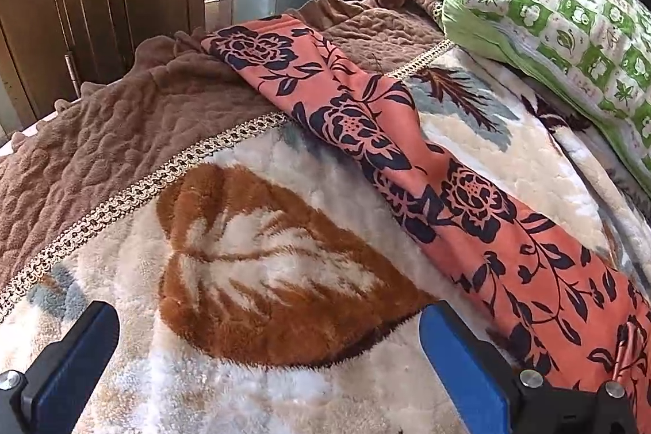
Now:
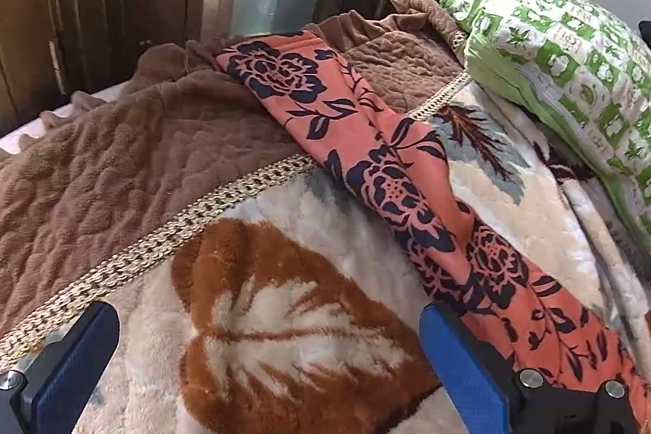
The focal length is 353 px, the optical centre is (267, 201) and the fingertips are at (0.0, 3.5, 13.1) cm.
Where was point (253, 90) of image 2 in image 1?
[231, 64]
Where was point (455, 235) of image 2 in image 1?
[425, 170]
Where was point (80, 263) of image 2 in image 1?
[82, 208]
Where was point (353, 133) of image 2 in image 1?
[318, 88]
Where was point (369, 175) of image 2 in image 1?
[328, 116]
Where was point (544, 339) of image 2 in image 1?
[538, 273]
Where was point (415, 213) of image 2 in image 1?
[370, 141]
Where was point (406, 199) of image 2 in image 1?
[362, 131]
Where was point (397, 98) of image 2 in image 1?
[373, 63]
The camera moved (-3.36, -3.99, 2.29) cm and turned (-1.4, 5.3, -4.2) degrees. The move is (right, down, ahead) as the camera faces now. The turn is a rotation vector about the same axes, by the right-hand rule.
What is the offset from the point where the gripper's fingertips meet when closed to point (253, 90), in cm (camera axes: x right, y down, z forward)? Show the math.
In image 1: (231, 64)
Lens distortion: small
Without the rotation = (231, 64) rotated by (1.4, -5.3, 4.2) degrees = (208, 49)
Parallax in x = 208 - 253 = -45 px
Pixels from centre = 208 - 267 = -59 px
Depth = (focal length * move right - pixels from centre * move ahead) / parallax = (353 * (-3.36) - (-59) * 2.29) / (-45) = (-1186.08 - (-135.11)) / (-45) = -1050.97 / (-45) = 23.4 cm
Right of the camera: about -0.9 cm
Down from the camera: about -7.6 cm
Offset = (right, down, depth) - fingertips = (-0.9, -7.6, 23.4) - (0.0, 3.5, 13.1) = (-0.9, -11.1, 10.3) cm
Between the fingers? no
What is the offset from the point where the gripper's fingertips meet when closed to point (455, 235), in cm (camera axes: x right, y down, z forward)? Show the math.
In image 1: (425, 170)
Lens distortion: too large to triangulate
Estimated depth: about 20.1 cm
Right of the camera: about 11.9 cm
Down from the camera: about 2.1 cm
Offset = (right, down, depth) - fingertips = (11.9, 2.1, 20.1) - (0.0, 3.5, 13.1) = (11.9, -1.4, 7.0) cm
Between the fingers? no
